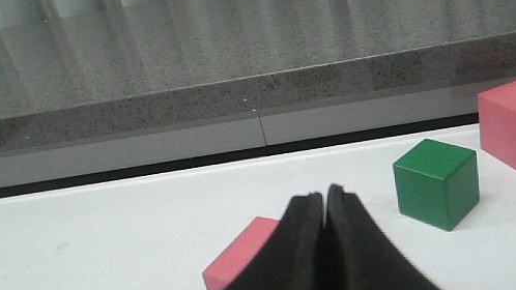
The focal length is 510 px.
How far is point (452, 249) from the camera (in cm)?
38.4
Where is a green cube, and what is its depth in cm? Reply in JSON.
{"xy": [436, 176], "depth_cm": 38.7}
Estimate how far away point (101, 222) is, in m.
0.511
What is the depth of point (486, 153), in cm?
49.3
